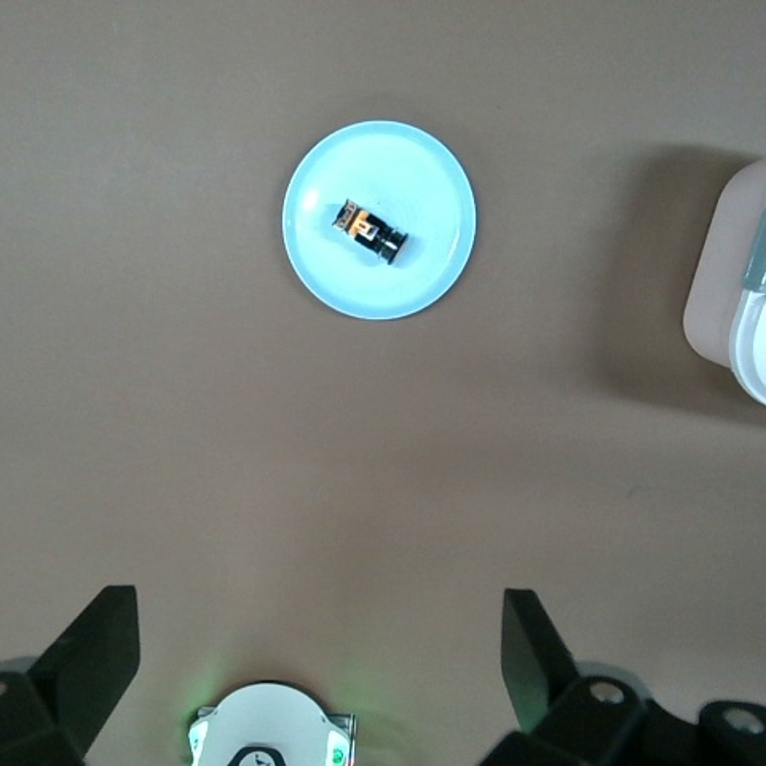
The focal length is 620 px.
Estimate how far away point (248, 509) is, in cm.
67.6
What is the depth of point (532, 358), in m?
0.636
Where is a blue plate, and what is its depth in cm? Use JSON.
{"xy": [391, 168], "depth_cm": 59.2}
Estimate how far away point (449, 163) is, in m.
0.582
